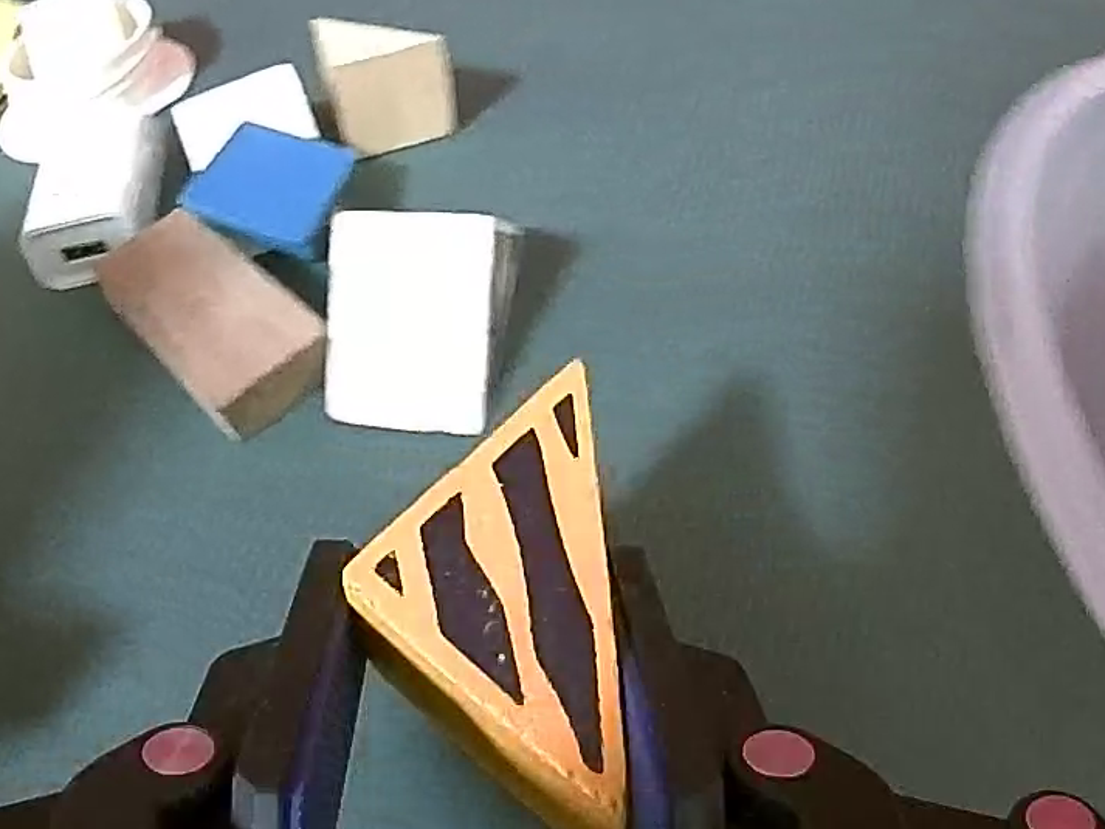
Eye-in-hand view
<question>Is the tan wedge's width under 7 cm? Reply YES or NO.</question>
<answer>YES.</answer>
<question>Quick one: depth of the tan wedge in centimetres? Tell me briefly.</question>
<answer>It's roughly 23.3 cm from the lens.</answer>
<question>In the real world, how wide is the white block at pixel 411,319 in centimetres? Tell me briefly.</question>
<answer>Something like 3.5 cm.</answer>
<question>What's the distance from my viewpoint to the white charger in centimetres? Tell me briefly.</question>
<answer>Roughly 21.1 cm from the viewpoint.</answer>
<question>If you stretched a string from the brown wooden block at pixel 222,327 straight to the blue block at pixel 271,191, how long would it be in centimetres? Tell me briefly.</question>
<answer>It comes to 3.6 cm.</answer>
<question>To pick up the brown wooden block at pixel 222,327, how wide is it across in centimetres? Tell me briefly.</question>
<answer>2.9 cm, roughly.</answer>
